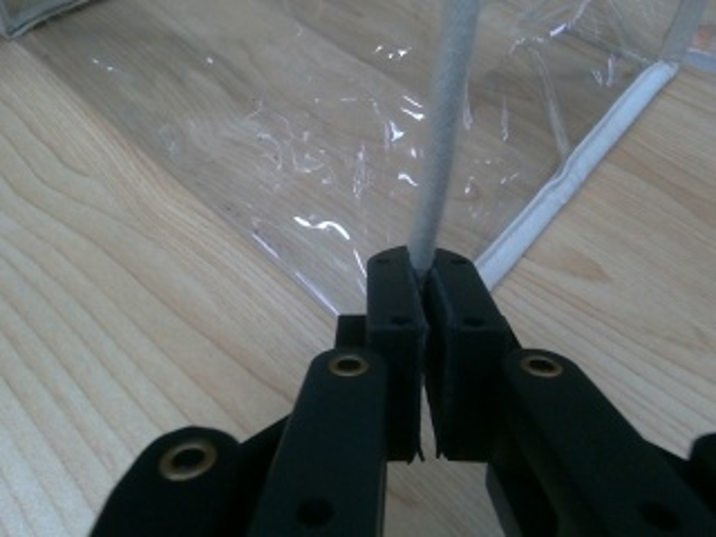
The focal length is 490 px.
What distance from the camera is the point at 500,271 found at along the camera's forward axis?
0.504 feet

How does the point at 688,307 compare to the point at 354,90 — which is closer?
the point at 688,307

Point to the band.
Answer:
(439, 144)

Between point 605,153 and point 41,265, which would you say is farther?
point 605,153

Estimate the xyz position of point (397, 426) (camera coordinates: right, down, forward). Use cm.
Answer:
(0.6, 2.5, 7.8)

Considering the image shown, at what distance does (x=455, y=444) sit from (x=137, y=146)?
0.165 metres

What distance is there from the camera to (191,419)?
12.9 centimetres

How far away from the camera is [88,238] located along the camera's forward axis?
162mm

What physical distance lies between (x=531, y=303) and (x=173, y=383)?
108 millimetres

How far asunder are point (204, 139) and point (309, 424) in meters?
0.156

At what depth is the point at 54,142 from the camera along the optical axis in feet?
0.618

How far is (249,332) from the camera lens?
0.143 metres

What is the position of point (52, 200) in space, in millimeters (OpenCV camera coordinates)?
(-107, -24, 172)

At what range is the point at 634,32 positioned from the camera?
0.774ft

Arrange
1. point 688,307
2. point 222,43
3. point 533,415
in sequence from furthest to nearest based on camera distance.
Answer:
point 222,43
point 688,307
point 533,415

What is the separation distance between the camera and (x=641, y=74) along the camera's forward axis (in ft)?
0.692

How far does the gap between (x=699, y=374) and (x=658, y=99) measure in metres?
0.131

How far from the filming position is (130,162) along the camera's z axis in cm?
18.3
